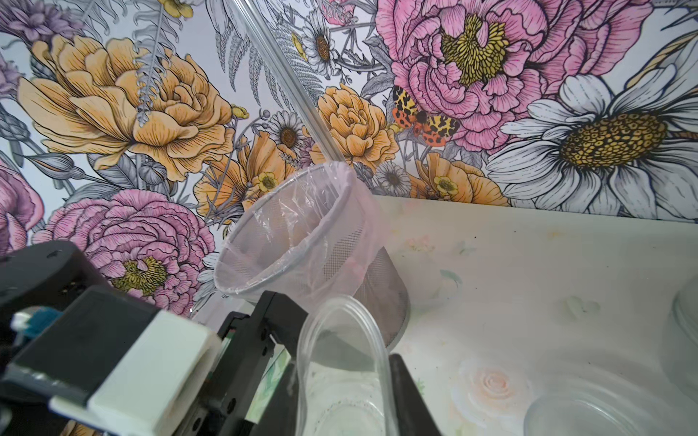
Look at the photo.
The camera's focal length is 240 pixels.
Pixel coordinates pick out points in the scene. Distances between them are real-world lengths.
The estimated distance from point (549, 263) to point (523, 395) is 20.2 cm.
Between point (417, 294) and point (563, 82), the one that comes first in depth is point (563, 82).
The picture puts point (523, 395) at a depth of 31.7 cm.
